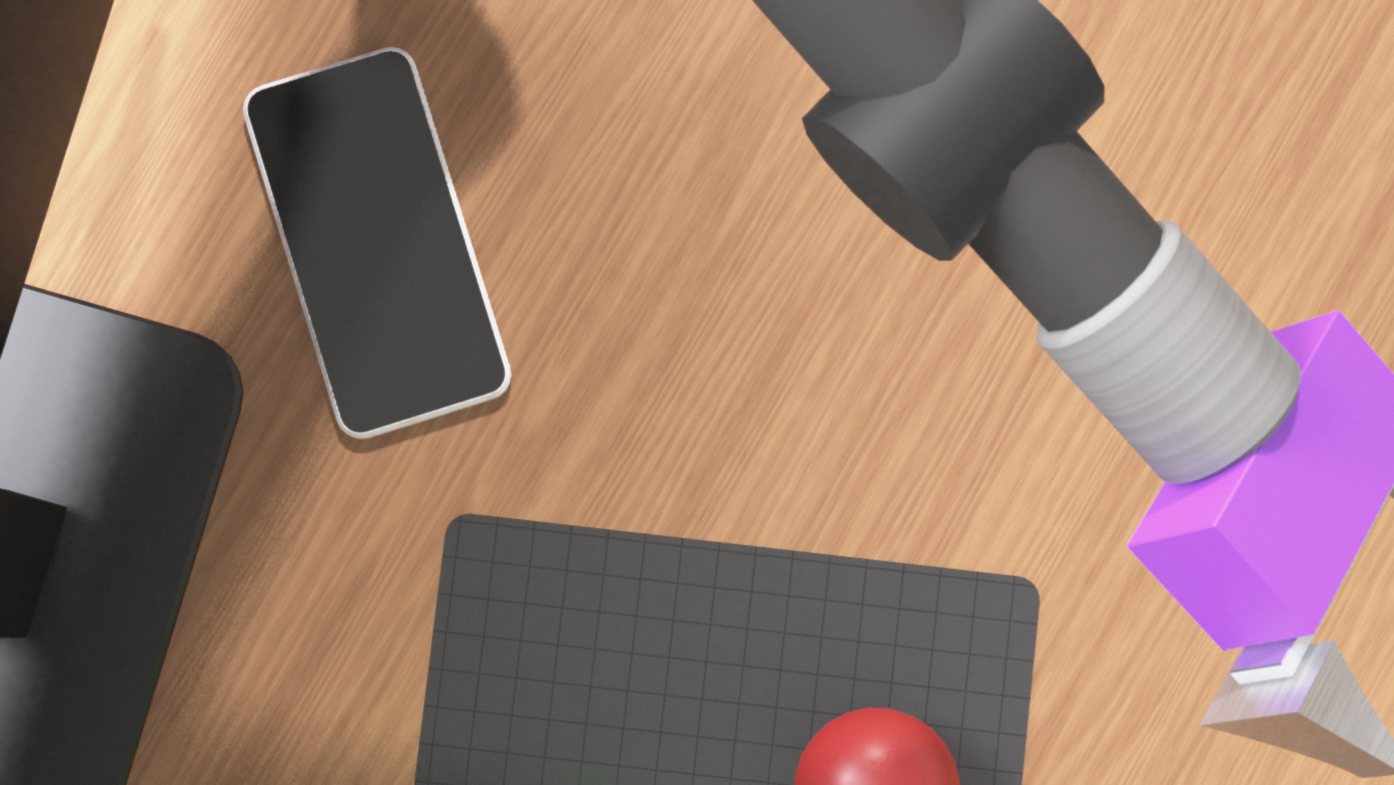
### Please compare the spot at (190,265) and the spot at (1194,366) and say which is nearer to the camera.
the spot at (1194,366)

### Please compare the spot at (1239,480) and the spot at (1026,320) and say which is nearer to the camera.
the spot at (1239,480)

### Is the phone at (376,243) in excess of 1700 millimetres from the lens? (Y/N)
N

### Depth of the spot at (1149,203) from the viewer, in millimetres?
1021 millimetres

